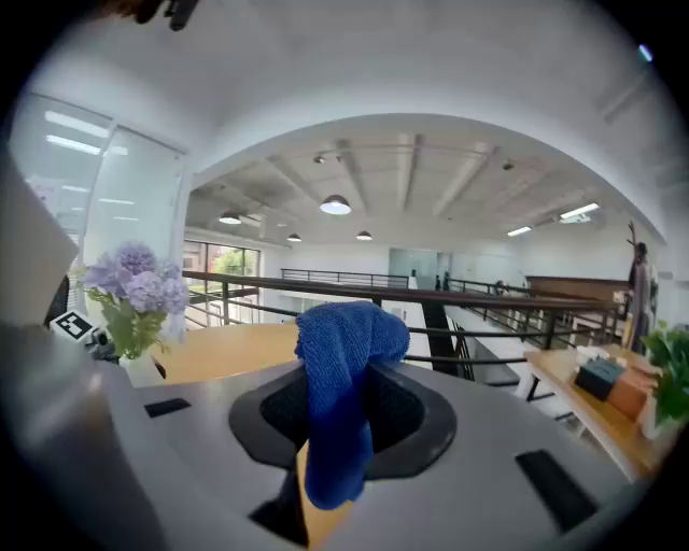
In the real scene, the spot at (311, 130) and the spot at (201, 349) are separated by 1.6 m, point to point.
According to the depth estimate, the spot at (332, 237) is 6.9 m from the camera.
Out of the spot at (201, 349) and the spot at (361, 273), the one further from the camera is the spot at (361, 273).
